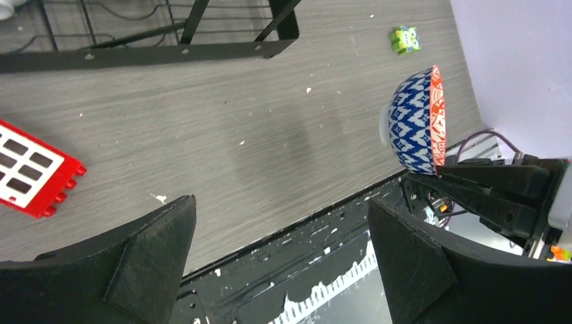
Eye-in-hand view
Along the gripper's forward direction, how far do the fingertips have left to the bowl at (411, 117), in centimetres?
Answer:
12.2 centimetres
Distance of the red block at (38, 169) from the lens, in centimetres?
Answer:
27.3 centimetres
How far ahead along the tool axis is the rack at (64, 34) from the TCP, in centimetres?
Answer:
23.1 centimetres
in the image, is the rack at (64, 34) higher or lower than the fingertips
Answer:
Higher
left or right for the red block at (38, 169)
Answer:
Left
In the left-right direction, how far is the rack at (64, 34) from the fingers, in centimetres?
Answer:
Left: 24.1 centimetres
